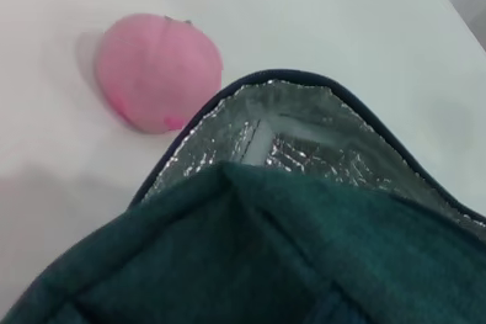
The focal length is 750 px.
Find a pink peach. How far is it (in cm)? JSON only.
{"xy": [158, 73], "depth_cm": 39.2}
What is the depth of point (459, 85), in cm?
71.3
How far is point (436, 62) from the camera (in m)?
0.702
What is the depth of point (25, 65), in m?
0.374
